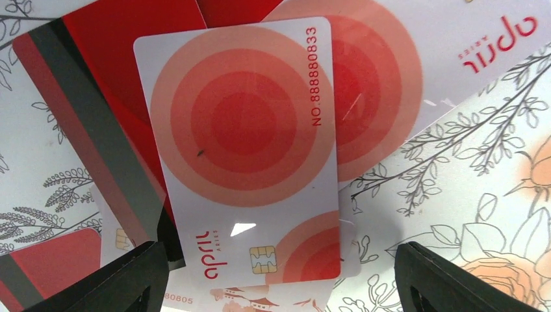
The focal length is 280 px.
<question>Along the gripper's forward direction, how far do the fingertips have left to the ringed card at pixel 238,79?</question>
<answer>Along the tool axis, the ringed card at pixel 238,79 sits beyond the tool tip by 1.1 centimeters.</answer>
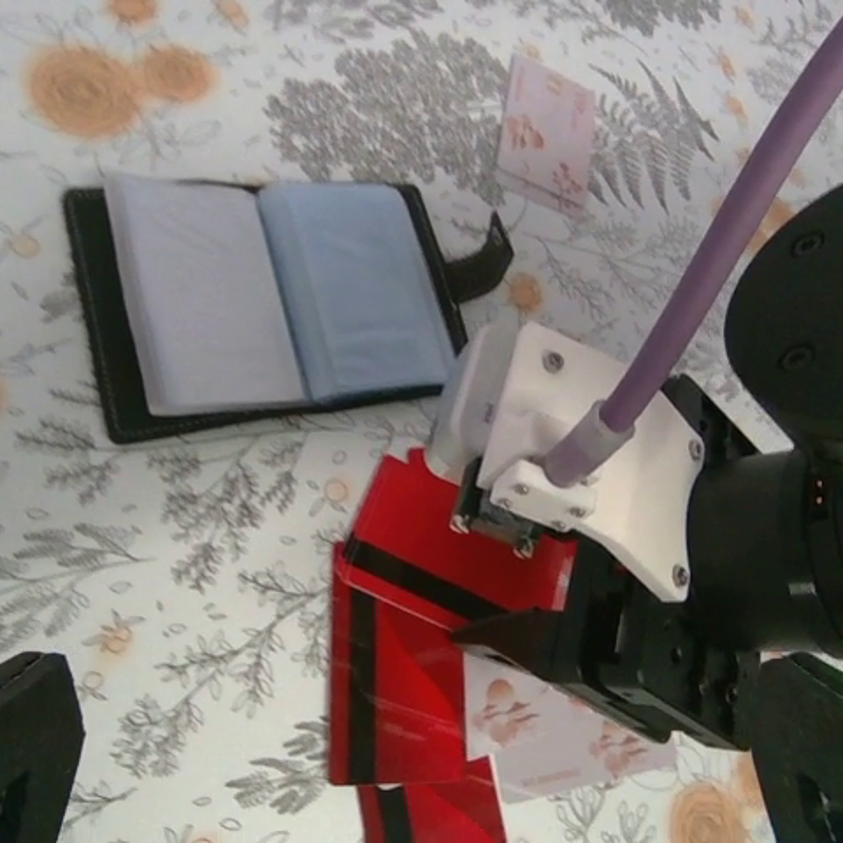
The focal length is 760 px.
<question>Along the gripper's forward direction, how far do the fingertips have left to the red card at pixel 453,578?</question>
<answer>Along the tool axis, the red card at pixel 453,578 sits beyond the tool tip by 17.3 centimeters.</answer>
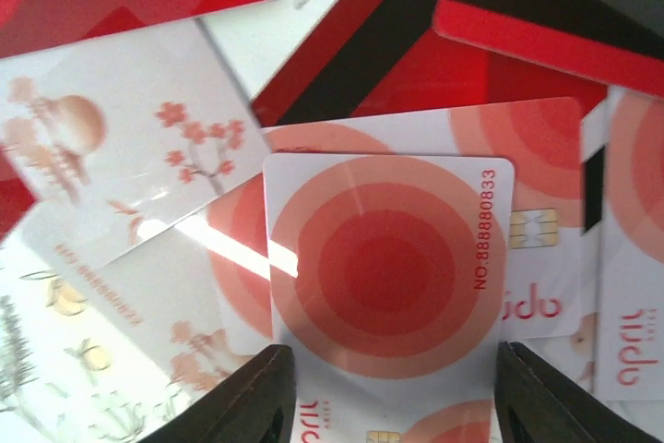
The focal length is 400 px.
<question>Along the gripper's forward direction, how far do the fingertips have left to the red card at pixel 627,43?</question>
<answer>Along the tool axis, the red card at pixel 627,43 sits beyond the tool tip by 1.6 centimeters.</answer>
